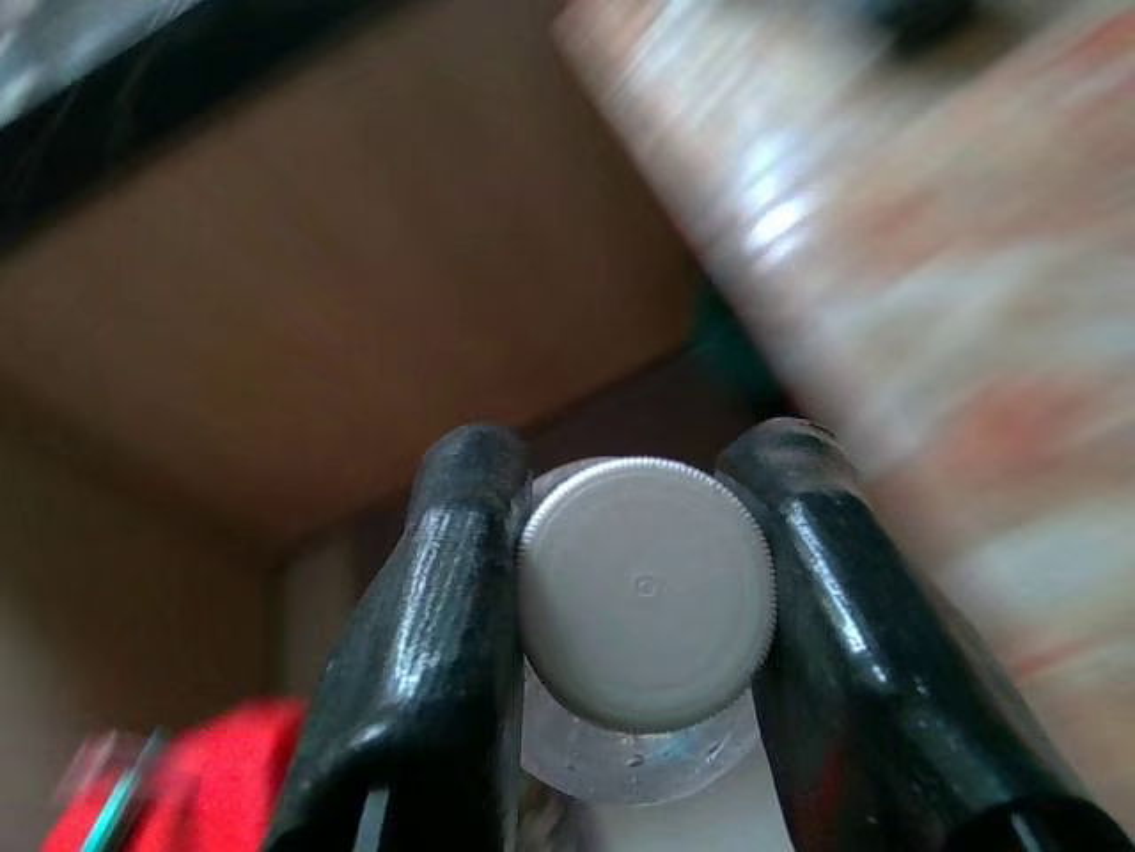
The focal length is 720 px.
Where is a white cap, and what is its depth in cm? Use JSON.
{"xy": [648, 607], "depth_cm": 7.4}
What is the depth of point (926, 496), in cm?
22.0
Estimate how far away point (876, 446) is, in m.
0.24
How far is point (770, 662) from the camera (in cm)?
7.9
